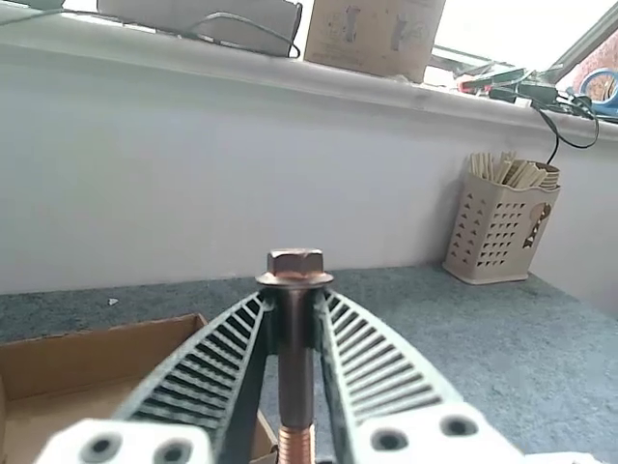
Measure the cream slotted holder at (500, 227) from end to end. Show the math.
True span ≈ 15.5 cm
Edge pixels: (486, 282), (512, 187)
Span in the image = √((512 − 486)² + (282 − 187)²) = 98 px
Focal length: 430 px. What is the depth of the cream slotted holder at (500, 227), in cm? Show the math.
Depth = focal length × true span ÷ span in the image = 430 × 15.5 ÷ 98 = 68.0 cm
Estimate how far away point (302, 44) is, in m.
0.472
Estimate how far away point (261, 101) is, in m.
0.467
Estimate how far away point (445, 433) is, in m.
0.071
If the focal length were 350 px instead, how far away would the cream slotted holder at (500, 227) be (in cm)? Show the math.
Depth = focal length × true span ÷ span in the image = 350 × 15.5 ÷ 98 = 55.4 cm
